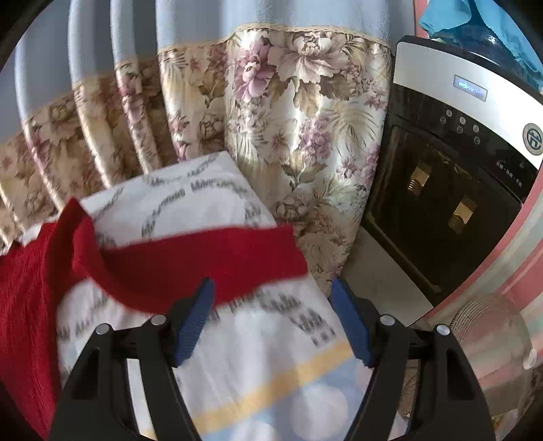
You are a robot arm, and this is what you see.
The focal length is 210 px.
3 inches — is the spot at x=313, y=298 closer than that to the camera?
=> no
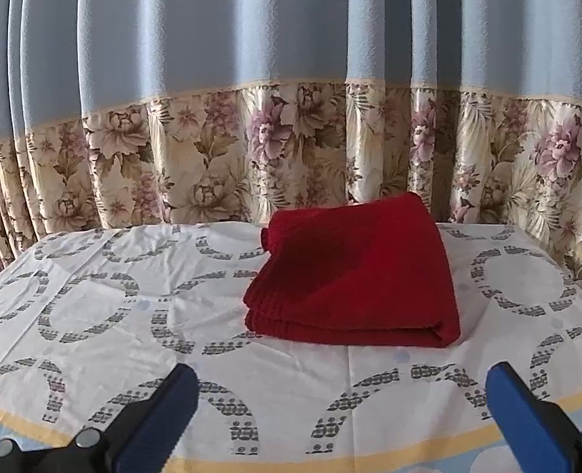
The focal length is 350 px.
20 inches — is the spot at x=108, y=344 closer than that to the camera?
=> yes
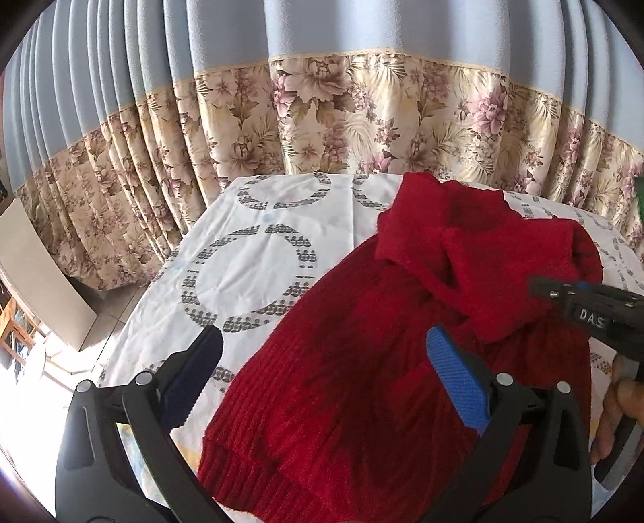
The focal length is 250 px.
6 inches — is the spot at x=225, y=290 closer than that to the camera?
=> no
